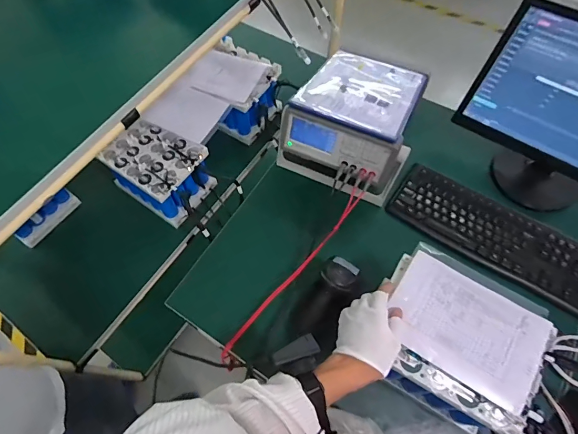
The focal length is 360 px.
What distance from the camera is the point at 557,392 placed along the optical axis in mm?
684

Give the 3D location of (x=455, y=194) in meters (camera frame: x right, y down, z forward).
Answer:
(0.364, -0.051, 0.835)

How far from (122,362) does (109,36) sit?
1.028 meters

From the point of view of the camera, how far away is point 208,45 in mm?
632

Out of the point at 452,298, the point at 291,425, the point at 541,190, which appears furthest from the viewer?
the point at 541,190

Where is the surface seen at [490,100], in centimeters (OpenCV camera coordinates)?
(41.0, -23.8, 78.3)

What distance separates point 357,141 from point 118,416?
85.0 cm

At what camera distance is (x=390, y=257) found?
0.818 metres

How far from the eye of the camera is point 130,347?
120.1 centimetres

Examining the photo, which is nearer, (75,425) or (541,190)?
(75,425)

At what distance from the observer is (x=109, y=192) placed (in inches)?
40.72

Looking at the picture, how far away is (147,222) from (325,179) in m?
0.610

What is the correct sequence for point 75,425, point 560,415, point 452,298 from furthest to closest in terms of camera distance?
1. point 75,425
2. point 560,415
3. point 452,298

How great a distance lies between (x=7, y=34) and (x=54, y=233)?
0.512 metres

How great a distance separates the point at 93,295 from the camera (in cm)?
99.4

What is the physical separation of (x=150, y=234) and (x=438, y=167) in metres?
0.854

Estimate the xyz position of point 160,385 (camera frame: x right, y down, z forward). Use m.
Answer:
(-0.442, 0.575, 1.207)

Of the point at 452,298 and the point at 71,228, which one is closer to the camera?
the point at 452,298

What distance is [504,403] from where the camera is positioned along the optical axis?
53.0 cm

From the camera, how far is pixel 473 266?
2.599 ft

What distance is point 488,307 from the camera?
0.581 metres

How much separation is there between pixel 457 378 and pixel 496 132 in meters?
0.537

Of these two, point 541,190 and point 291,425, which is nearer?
point 291,425
